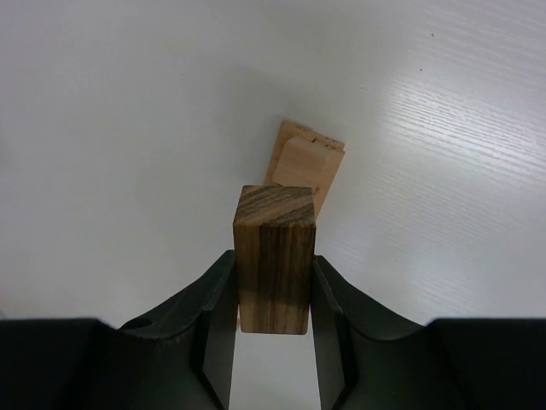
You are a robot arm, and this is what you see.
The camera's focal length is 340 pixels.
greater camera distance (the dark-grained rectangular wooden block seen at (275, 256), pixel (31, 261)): Pixel (31, 261).
